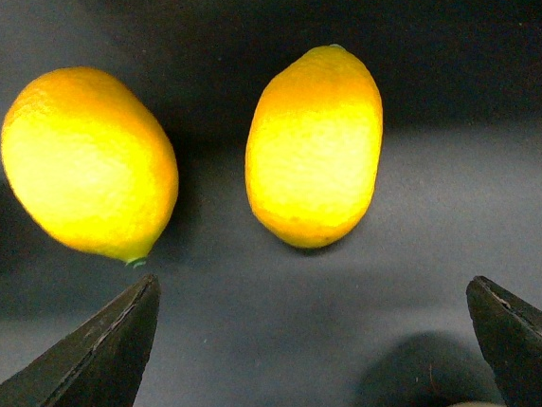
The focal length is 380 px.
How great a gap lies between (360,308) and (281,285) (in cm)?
3.8

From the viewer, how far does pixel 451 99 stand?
18.1 centimetres

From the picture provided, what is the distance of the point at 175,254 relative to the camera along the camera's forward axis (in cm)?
19.3

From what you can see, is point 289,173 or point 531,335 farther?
point 289,173

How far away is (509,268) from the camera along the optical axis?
0.17 meters

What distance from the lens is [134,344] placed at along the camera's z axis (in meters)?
0.09

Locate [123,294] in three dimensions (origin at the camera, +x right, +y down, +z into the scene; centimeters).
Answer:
(-3.5, 2.2, 9.0)

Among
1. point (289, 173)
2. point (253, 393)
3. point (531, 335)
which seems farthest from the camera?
point (253, 393)

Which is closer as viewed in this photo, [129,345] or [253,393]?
[129,345]

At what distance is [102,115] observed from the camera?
0.15 metres

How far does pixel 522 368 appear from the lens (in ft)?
0.26

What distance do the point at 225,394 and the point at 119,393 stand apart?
0.366 ft

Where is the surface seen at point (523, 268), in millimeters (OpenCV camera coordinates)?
(114, 29, 166)

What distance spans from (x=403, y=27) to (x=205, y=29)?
0.343 ft

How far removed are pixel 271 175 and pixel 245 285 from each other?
6.8 cm

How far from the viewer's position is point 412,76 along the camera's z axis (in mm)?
185

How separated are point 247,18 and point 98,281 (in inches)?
6.31

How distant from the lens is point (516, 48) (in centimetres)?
17.9

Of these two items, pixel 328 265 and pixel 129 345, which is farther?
pixel 328 265

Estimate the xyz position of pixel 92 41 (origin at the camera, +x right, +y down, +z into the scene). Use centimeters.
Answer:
(-10.3, -9.3, 21.8)

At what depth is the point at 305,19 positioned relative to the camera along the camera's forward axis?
19.9cm

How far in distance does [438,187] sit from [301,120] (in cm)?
8.2

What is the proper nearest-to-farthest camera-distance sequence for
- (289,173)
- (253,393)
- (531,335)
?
(531,335) → (289,173) → (253,393)
